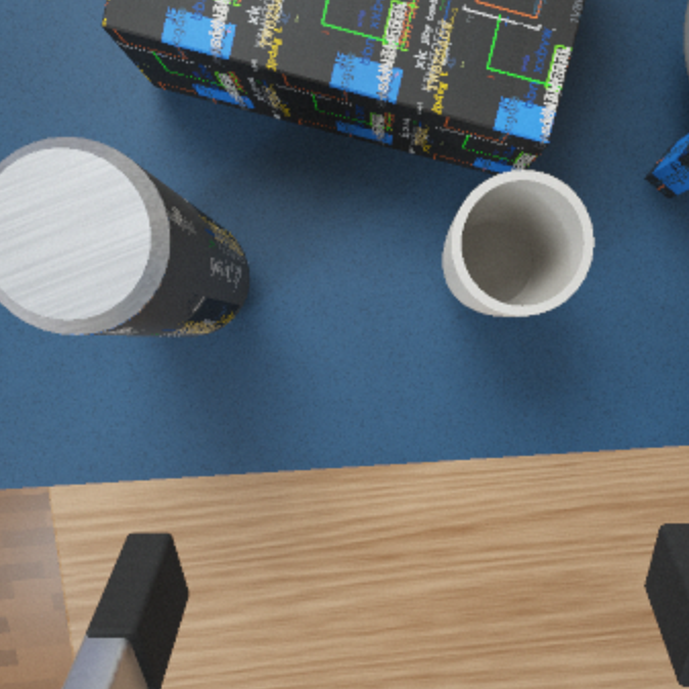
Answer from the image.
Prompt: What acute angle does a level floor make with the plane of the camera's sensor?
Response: about 2°

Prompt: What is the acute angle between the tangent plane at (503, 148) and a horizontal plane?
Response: about 90°

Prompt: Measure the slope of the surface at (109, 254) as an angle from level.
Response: about 0°

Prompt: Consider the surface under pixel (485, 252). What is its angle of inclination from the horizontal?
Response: about 0°

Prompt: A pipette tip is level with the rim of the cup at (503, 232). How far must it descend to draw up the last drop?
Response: about 68 mm

